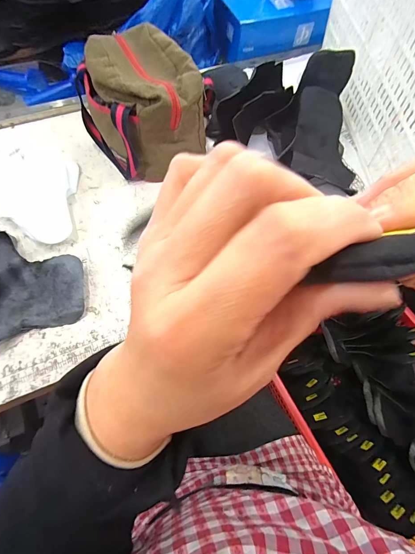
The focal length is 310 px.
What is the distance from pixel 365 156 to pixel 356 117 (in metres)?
0.09

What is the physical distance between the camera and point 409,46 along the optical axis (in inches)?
17.92

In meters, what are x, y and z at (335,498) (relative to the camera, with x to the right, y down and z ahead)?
(0.193, 0.334, 0.462)

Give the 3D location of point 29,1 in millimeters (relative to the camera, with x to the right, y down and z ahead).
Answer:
(-348, -537, 605)

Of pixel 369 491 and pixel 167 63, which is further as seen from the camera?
pixel 369 491

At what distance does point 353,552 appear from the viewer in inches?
8.60

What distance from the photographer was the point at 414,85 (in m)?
0.46

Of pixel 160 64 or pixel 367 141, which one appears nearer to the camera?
pixel 160 64

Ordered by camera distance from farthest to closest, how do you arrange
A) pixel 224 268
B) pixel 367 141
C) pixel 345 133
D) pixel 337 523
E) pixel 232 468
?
pixel 345 133
pixel 367 141
pixel 232 468
pixel 337 523
pixel 224 268

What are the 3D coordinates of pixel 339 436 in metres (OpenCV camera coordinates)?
(0.320, 0.383, 0.739)

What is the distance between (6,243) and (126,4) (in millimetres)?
587

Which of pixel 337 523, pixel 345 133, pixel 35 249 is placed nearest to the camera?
pixel 337 523

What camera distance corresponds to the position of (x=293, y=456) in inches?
19.26

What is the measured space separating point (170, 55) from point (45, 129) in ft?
0.98

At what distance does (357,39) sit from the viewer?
23.40 inches

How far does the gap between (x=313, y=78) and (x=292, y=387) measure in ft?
2.20

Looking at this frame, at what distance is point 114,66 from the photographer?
495mm

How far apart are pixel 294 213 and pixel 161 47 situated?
0.59 meters

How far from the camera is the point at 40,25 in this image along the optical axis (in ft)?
2.10

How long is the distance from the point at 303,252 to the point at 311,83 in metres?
0.57

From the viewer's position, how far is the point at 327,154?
57.9 centimetres

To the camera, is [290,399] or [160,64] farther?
[290,399]

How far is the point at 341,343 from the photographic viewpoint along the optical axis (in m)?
0.81
